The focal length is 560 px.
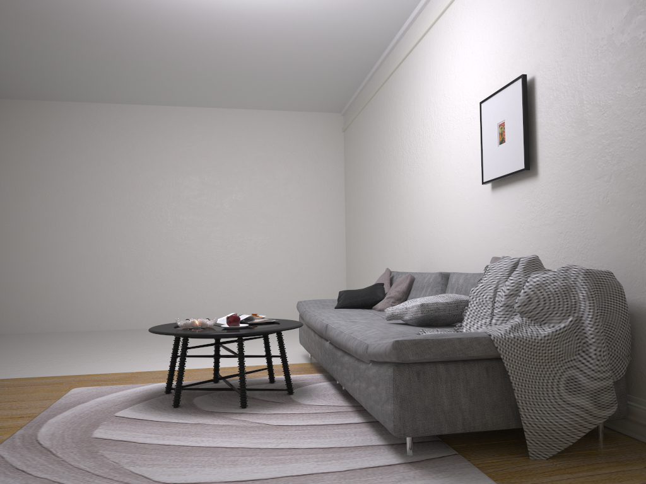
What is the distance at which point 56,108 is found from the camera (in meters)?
7.82

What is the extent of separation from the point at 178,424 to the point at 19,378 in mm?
2138

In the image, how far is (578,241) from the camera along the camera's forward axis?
2907 millimetres

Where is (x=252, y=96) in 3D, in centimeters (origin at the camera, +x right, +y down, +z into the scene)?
(-129, -203, 777)

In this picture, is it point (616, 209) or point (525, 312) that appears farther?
point (616, 209)

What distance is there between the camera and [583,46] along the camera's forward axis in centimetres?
286

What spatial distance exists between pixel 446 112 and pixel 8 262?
6319 mm

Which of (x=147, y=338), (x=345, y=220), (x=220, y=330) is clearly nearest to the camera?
(x=220, y=330)

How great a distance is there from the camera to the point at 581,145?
2877 mm

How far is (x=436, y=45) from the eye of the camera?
4.84 meters

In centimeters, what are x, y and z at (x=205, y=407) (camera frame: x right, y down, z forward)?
(-79, 93, 316)

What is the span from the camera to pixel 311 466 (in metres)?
2.18

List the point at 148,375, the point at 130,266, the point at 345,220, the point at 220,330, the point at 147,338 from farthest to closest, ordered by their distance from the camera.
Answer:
the point at 345,220 → the point at 130,266 → the point at 147,338 → the point at 148,375 → the point at 220,330

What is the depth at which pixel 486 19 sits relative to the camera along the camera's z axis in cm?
392

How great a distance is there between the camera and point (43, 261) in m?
7.68

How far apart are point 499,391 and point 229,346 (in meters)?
4.01

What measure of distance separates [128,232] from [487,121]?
5.84 m

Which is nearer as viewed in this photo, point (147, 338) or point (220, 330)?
point (220, 330)

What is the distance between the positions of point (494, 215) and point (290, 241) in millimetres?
4943

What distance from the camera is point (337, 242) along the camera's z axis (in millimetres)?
8554

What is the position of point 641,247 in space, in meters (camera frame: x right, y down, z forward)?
(1.31, 0.02, 2.47)

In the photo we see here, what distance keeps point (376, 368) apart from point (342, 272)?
6.09m
